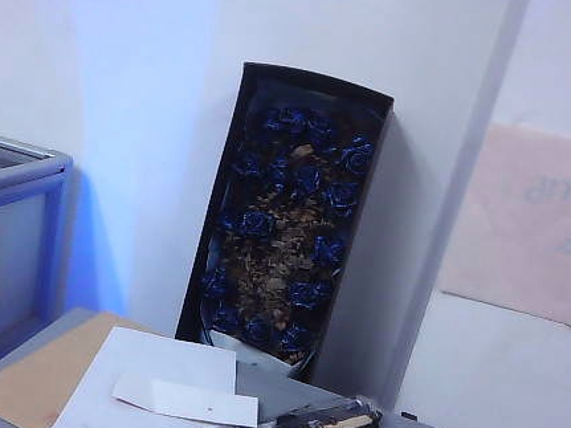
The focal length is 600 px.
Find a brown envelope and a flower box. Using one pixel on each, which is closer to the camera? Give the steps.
Brown envelope: at (29, 391), depth ≈ 55.7 cm
Flower box: at (302, 145), depth ≈ 86.1 cm
Depths: 55.7 < 86.1
Answer: brown envelope
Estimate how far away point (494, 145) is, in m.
0.69
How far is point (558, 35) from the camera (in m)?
0.66
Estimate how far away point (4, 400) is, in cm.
53.8
